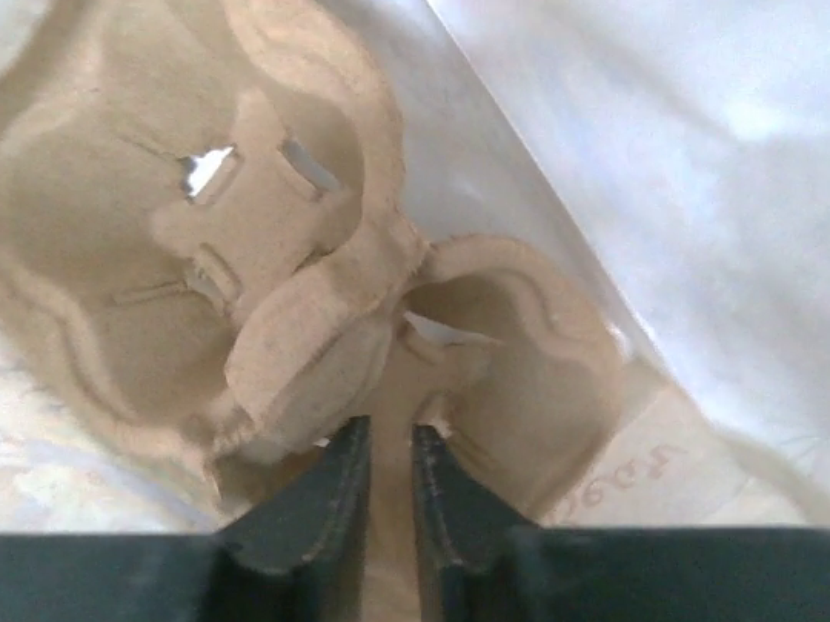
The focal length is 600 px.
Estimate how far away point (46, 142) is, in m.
0.152
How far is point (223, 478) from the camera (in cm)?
14.4
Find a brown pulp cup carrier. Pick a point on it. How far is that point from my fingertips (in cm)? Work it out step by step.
Where the fingertips would meet: pixel (387, 436), depth ≈ 14.9 cm
Brown pulp cup carrier: pixel (200, 260), depth ≈ 17.1 cm
Ahead = object depth - fingertip depth = 17.1 - 14.9 = 2.2 cm
Right of the fingertips ≈ -5.4 cm
Down from the fingertips ≈ -4.7 cm
Total distance = √(ahead² + right² + down²) = √(2.2² + (-5.4)² + (-4.7)²) = 7.5 cm
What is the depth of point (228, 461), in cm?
14.4
